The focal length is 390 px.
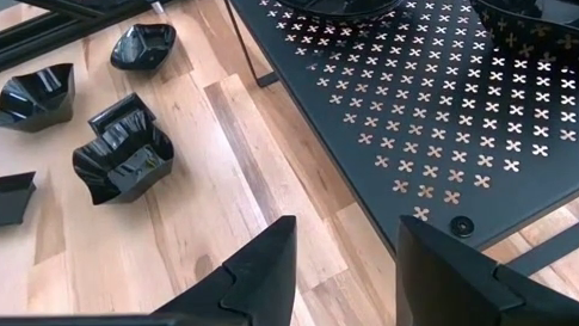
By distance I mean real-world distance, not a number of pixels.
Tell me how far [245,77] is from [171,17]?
0.635 ft

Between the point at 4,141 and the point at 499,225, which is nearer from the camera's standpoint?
the point at 499,225

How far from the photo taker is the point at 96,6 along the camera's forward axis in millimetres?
584

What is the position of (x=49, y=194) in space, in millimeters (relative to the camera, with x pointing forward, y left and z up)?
(426, 254, -33)

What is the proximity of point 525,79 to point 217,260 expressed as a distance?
0.884 ft

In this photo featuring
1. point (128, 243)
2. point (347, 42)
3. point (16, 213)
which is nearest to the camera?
point (347, 42)

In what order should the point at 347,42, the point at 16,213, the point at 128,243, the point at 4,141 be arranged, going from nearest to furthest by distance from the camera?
the point at 347,42 → the point at 128,243 → the point at 16,213 → the point at 4,141

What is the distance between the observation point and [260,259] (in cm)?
7.7

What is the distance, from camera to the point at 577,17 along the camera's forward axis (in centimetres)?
20.7

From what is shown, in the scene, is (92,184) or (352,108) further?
(92,184)

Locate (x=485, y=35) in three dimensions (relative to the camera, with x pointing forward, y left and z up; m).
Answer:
(0.216, -0.114, 0.074)

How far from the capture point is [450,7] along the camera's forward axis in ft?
0.777

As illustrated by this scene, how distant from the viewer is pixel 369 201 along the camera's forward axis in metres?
0.172

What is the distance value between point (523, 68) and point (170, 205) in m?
0.319

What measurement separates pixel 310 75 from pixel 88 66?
0.438m

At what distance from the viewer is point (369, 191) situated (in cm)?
17.5

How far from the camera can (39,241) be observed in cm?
39.2

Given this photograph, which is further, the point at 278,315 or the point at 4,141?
the point at 4,141

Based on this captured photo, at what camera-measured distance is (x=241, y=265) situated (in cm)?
7.4

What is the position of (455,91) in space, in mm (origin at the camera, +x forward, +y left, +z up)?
(197, -87, 38)

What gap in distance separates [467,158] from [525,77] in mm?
62

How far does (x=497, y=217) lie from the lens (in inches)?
6.08

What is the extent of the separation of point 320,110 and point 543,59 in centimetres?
12.1
